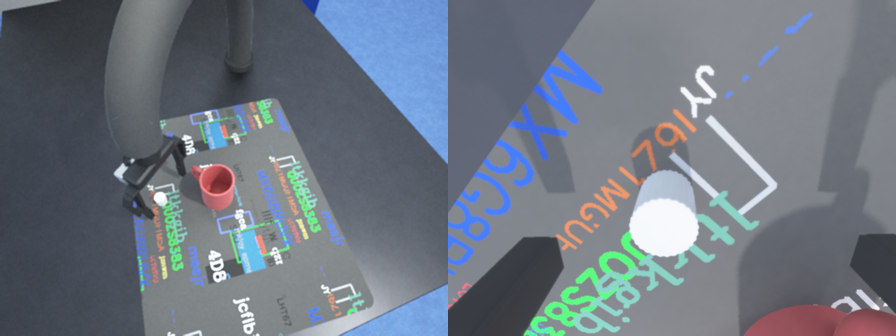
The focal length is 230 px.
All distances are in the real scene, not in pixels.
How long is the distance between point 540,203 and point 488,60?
5.8 cm

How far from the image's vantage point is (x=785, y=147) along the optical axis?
0.090 m

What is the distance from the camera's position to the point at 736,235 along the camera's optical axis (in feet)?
0.346

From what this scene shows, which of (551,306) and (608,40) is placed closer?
(608,40)

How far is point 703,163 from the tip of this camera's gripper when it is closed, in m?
0.034

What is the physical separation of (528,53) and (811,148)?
111 millimetres

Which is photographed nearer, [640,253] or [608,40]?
[608,40]

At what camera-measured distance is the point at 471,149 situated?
3.67 inches

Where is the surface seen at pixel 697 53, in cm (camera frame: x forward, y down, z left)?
(7.9, -3.9, -0.9)

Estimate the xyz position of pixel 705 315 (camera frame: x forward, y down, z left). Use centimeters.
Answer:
(12.5, 8.1, -1.8)

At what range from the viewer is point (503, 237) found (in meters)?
0.109

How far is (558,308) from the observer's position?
125 millimetres

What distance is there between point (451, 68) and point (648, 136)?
0.246 feet

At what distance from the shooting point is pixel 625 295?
0.121 meters

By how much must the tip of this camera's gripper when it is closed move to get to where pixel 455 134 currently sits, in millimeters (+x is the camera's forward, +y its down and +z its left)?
(11, -43, 98)

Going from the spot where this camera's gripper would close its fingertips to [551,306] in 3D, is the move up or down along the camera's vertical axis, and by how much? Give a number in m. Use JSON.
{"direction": "down", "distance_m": 0.047}

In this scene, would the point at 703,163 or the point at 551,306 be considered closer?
the point at 703,163

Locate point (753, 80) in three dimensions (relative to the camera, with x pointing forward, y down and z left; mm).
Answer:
(81, -31, -29)

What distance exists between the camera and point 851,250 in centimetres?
10.7

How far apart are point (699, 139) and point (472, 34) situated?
0.286ft

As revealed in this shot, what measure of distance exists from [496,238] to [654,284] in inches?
3.14

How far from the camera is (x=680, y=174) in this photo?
0.311 feet

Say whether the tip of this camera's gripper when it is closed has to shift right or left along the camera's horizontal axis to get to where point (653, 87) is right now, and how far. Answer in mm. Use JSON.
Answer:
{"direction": "left", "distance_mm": 19}

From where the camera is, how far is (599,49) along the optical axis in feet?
0.259

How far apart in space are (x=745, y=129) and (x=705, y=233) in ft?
0.164
